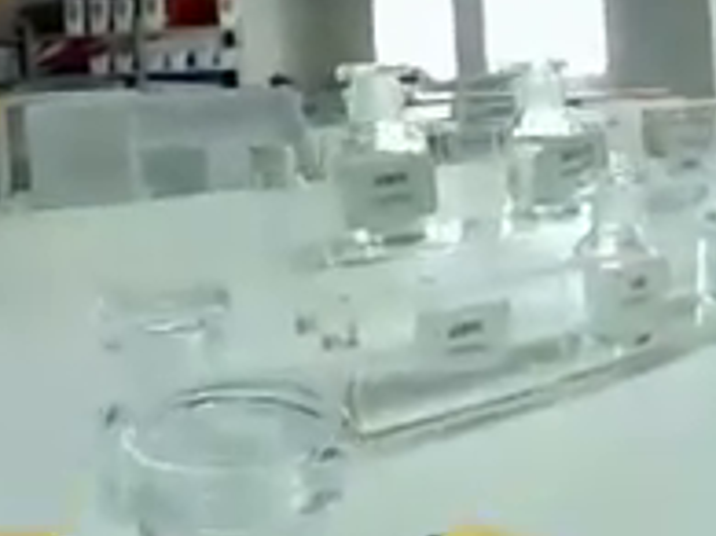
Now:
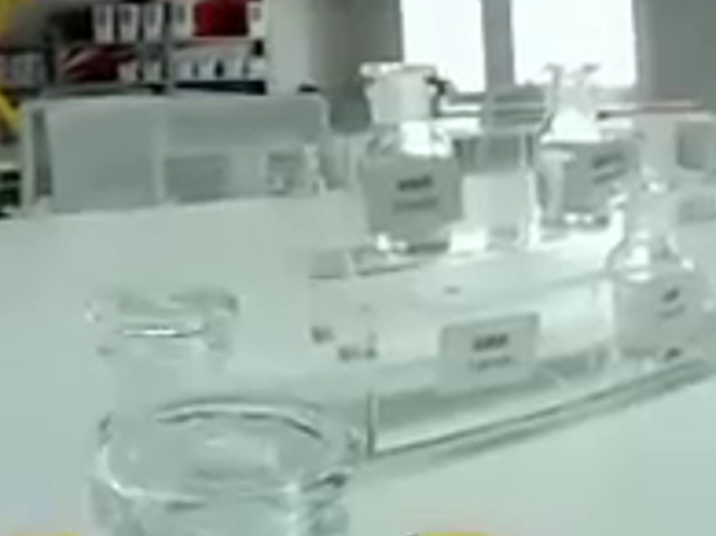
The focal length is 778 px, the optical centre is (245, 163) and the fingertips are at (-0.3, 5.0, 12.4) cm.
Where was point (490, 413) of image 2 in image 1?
[468, 395]
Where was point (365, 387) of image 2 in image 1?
[348, 373]
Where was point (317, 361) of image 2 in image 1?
[302, 351]
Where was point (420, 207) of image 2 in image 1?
[396, 200]
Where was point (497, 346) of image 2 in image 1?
[471, 333]
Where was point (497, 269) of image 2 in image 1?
[471, 260]
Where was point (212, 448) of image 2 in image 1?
[224, 428]
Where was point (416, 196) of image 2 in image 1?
[392, 190]
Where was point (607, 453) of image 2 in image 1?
[584, 433]
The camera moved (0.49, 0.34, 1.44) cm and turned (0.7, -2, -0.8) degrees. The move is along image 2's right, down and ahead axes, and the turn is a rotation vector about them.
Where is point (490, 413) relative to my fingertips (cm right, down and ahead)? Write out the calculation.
In image 1: (468, 395)
Lens distortion: too large to triangulate
Estimated depth ≈ 30.0 cm
Right of the camera ≈ 10.1 cm
Down from the camera ≈ 10.3 cm
From the fingertips = (right, down, depth) − fingertips = (10.1, 10.3, 30.0) − (-0.3, 5.0, 12.4) = (10.4, 5.3, 17.6) cm
Would closing now pinch that exact spot? no
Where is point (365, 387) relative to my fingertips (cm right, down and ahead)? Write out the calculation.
In image 1: (348, 373)
Lens distortion: small
Without the rotation = (348, 373) rotated by (-0.7, 2, 0.8) degrees = (373, 386)
Parallax in x = 373 − 365 = 8 px, too small to triangulate
Estimated depth ≈ 29.6 cm
Right of the camera ≈ 4.7 cm
Down from the camera ≈ 8.8 cm
From the fingertips = (right, down, depth) − fingertips = (4.7, 8.8, 29.6) − (-0.3, 5.0, 12.4) = (5.0, 3.8, 17.2) cm
Would closing now pinch that exact spot? no
